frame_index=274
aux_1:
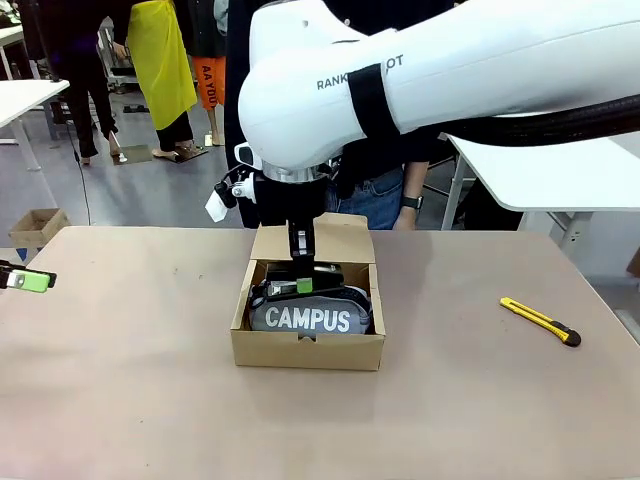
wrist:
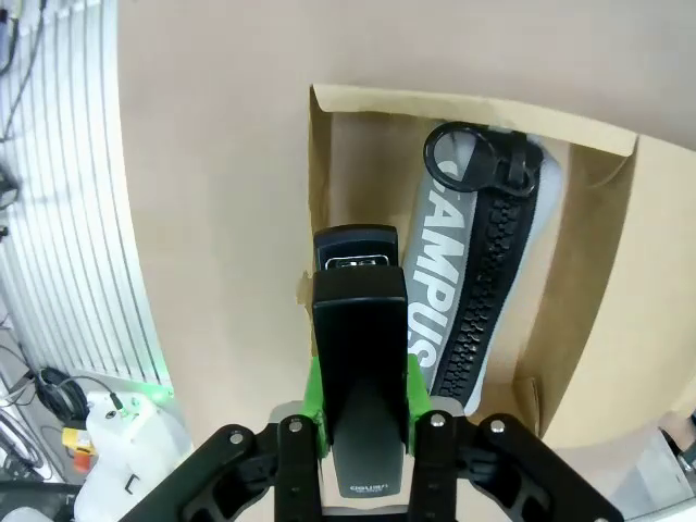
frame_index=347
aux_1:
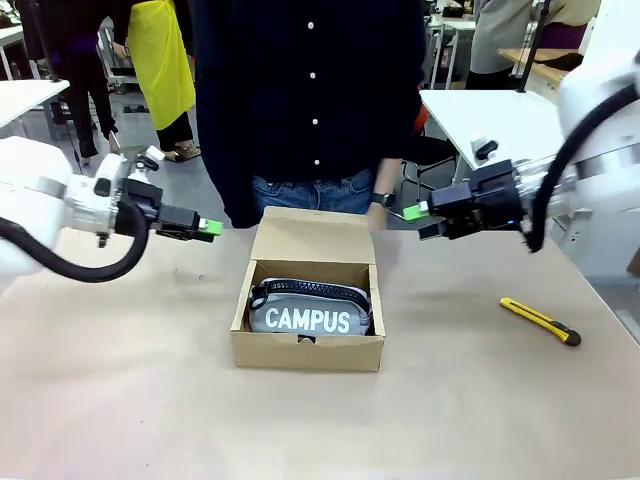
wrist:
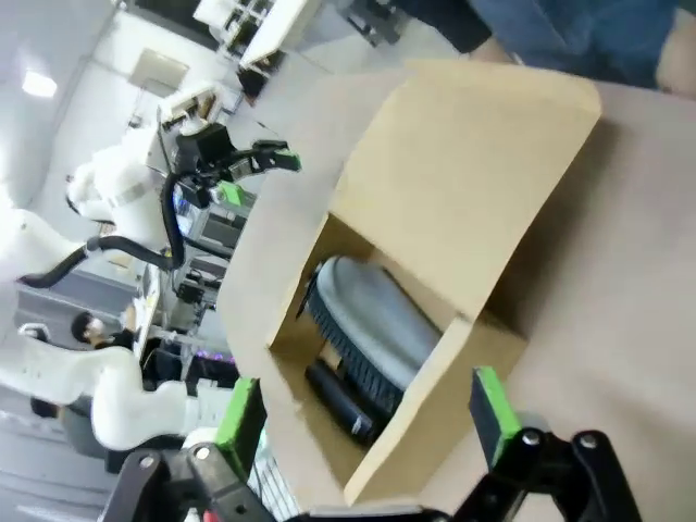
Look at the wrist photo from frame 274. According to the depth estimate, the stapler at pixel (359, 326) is 10.8 cm from the camera.
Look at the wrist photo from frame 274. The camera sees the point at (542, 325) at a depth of 30.3 cm.
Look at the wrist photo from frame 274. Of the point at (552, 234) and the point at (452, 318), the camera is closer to the point at (452, 318).
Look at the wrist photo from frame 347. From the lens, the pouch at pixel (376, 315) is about 35.7 cm away.
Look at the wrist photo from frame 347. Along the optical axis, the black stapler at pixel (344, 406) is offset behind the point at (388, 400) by 9.7 cm.
